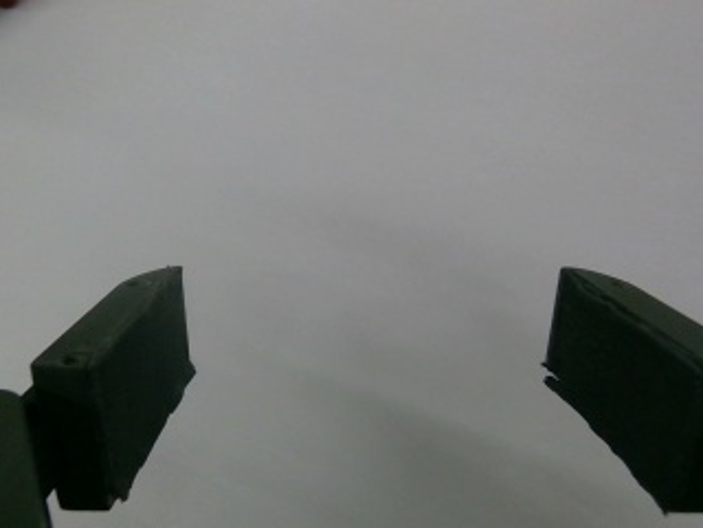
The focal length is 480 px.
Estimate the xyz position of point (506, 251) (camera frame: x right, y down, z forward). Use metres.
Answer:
(0.055, -0.004, 0.173)

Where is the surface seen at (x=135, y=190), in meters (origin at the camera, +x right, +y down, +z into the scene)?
(-0.086, -0.029, 0.186)

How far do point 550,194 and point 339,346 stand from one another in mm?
103

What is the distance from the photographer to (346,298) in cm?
16.2

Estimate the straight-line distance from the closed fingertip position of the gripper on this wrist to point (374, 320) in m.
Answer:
0.046

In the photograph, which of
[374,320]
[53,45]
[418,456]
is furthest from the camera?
[53,45]

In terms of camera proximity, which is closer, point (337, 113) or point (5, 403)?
point (5, 403)

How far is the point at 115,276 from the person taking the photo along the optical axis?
0.540 feet

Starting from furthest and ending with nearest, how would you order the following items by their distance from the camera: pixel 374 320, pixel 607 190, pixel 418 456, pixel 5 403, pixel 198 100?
pixel 198 100 > pixel 607 190 > pixel 374 320 > pixel 418 456 > pixel 5 403

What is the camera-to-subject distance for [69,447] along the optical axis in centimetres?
6.4

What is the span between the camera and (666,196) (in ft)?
0.618

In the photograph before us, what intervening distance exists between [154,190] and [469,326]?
12.9 centimetres

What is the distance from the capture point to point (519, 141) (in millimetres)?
202

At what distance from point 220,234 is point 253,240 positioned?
13 mm

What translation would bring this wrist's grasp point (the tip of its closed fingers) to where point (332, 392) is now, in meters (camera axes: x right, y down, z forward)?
(-0.009, 0.032, 0.032)

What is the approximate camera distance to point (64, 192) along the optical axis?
0.607 feet

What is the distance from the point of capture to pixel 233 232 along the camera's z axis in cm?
17.5

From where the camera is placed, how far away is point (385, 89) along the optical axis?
0.722 feet

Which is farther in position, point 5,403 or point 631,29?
point 631,29

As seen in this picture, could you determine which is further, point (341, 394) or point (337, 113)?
point (337, 113)

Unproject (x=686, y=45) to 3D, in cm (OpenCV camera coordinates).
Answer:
(16.2, -10.6, 23.8)

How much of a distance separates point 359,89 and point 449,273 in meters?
0.104

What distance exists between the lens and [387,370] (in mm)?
148

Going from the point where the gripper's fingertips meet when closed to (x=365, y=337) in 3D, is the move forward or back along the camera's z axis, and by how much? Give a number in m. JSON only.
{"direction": "forward", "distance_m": 0.041}

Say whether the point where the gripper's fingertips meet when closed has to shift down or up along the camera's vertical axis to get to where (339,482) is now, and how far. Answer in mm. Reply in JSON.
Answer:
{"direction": "down", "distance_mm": 54}

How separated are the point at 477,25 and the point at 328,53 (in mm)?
80
